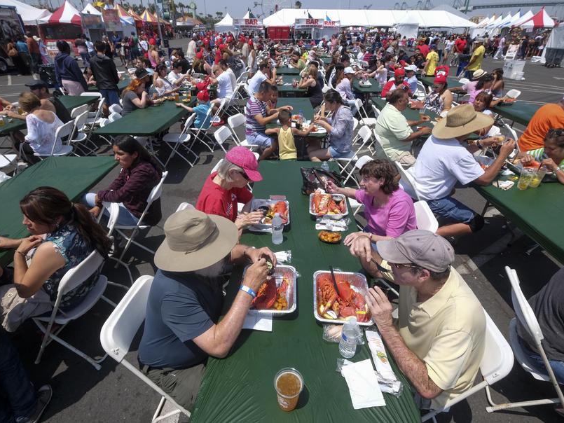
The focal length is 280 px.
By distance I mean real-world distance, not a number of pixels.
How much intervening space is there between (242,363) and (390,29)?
208 ft

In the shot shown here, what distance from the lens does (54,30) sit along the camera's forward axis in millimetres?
27775

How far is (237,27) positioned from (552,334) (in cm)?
4283

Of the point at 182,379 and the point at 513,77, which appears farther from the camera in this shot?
the point at 513,77

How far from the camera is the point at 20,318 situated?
2698 millimetres

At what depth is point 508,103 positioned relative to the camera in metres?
8.18

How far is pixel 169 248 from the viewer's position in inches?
77.7

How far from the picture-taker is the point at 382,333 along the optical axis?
6.06 ft

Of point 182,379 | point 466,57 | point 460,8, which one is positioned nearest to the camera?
point 182,379

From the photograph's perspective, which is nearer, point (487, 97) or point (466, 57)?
point (487, 97)

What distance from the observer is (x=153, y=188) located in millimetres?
4086

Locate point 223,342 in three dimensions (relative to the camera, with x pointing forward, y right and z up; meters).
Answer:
(1.79, -0.37, -0.82)

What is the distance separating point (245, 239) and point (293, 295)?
89cm

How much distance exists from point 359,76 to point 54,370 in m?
13.8

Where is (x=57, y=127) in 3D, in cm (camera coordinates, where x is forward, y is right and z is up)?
(604, -469, 177)

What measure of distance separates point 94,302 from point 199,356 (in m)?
1.52

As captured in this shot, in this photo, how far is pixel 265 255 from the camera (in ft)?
8.08

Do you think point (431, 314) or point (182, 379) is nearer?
point (431, 314)

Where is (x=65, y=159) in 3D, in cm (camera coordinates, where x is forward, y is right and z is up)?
(470, -353, 85)

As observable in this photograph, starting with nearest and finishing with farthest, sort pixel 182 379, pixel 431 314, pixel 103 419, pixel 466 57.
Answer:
1. pixel 431 314
2. pixel 182 379
3. pixel 103 419
4. pixel 466 57

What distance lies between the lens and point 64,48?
8.58 m

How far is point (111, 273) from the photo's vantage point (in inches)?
162

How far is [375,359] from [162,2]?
30.1 meters
